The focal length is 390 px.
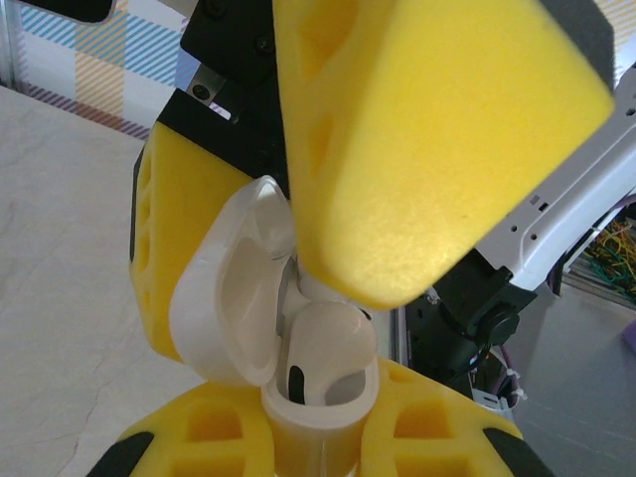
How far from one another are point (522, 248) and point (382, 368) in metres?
0.31

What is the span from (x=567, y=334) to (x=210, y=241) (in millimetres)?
669

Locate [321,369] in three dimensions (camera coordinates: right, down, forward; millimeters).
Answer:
(2, 22, 67)

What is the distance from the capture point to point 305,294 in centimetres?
7.9

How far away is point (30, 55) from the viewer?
671mm

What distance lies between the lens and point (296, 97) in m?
0.05

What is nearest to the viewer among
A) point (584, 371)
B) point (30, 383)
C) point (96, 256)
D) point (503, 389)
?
point (30, 383)

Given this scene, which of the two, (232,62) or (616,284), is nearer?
(232,62)

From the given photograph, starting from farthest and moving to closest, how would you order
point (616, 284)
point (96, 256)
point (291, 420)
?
point (616, 284) → point (96, 256) → point (291, 420)

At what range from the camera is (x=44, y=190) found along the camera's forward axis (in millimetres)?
469

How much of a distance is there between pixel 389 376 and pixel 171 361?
0.32m

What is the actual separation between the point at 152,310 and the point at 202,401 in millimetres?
27

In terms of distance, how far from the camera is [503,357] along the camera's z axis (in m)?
0.49

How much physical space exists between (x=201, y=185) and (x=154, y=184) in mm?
12

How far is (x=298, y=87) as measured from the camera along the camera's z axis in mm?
48

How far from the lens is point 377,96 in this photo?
0.120 ft

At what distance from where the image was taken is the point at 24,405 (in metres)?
0.28

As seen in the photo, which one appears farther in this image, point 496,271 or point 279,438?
point 496,271

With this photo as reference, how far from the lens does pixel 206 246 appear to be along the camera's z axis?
0.217ft

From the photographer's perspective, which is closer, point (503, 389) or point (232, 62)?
point (232, 62)

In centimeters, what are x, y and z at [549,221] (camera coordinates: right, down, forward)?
(19.8, -1.6, 32.3)

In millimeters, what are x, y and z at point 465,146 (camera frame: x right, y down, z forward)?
(16, -10, 40)

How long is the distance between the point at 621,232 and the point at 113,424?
3.216 ft
